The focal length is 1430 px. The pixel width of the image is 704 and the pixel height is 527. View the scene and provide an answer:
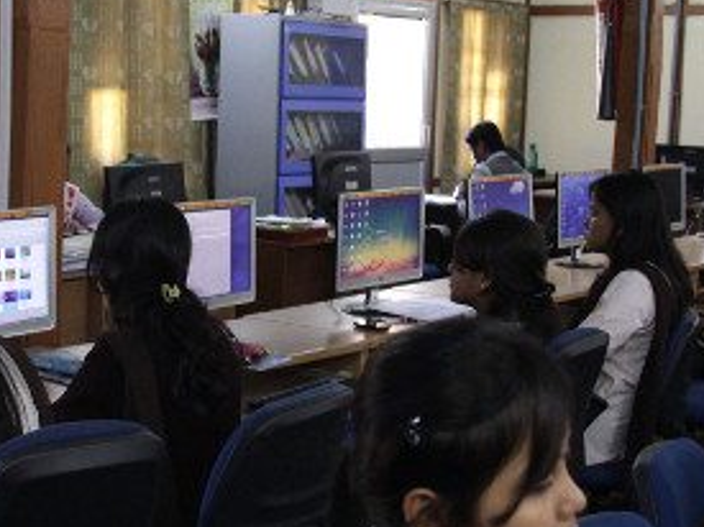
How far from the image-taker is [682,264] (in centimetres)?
433

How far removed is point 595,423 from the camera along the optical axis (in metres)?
4.07

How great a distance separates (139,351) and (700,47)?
30.6 feet

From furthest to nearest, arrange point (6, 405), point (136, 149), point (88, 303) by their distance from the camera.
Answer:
point (136, 149) > point (88, 303) > point (6, 405)

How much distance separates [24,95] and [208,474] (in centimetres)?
198

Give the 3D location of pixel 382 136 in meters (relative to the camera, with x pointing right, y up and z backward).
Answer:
(0.21, 0.91, -10.28)

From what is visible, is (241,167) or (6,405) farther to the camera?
(241,167)

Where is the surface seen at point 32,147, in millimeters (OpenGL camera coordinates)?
(-1009, 368, -4446)

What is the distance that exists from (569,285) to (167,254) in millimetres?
3271

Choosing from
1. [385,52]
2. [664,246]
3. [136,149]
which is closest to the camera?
[664,246]

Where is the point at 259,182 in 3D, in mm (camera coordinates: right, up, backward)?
(-537, 469, -8290)

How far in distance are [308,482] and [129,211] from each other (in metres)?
0.69

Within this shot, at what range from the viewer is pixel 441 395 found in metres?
1.28

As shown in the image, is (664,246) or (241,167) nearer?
(664,246)

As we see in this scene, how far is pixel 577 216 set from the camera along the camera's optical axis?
6.43 m

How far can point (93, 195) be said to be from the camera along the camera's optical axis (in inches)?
303

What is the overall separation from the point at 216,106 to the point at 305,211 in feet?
2.71

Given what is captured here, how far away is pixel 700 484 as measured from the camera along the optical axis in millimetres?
2418

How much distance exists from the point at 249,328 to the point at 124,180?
1.49m

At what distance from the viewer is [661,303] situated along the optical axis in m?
4.12

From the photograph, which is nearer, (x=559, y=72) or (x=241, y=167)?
(x=241, y=167)

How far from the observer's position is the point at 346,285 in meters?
4.98

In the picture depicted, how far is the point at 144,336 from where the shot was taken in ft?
9.23
